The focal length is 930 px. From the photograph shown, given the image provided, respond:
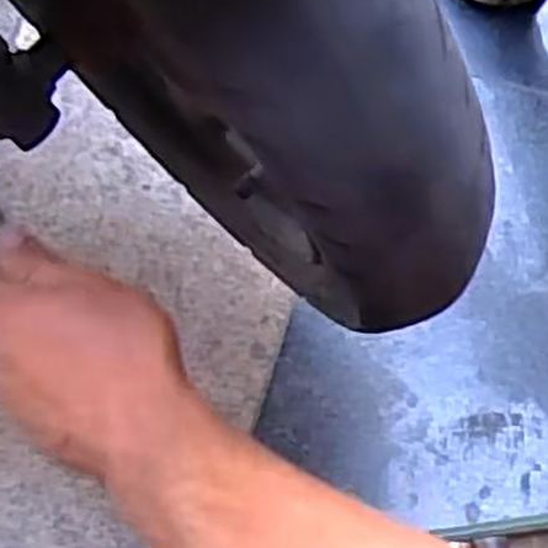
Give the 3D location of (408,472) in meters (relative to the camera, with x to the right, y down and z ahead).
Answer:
(0.096, 0.142, 0.653)

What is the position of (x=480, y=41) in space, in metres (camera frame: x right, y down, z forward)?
(0.177, -0.197, 0.812)

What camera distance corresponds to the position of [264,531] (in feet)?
1.00

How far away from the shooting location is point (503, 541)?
0.60 m

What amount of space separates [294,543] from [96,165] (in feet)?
1.72

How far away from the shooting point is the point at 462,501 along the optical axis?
0.64 metres

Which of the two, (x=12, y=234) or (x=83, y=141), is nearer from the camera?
(x=12, y=234)

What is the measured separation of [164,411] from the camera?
1.156ft

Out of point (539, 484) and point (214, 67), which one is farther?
point (539, 484)

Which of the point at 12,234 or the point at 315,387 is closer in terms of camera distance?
the point at 12,234

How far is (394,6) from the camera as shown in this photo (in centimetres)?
29.1

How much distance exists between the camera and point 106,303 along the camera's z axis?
0.40 m

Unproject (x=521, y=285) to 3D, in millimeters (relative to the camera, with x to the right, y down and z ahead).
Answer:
(191, 9, 714)

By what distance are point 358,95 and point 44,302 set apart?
17.8 centimetres

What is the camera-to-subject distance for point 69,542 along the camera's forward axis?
2.087 feet

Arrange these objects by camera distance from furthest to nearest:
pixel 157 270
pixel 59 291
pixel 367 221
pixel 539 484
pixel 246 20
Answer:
pixel 157 270
pixel 539 484
pixel 59 291
pixel 367 221
pixel 246 20

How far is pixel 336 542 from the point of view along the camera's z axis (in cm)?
28.9

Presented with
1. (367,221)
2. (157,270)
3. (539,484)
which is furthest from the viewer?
(157,270)

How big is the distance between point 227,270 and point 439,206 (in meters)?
0.40

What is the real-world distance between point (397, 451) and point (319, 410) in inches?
2.51

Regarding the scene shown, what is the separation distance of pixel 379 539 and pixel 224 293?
0.43 m

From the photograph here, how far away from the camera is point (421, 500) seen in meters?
0.64

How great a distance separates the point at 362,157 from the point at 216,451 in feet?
0.39
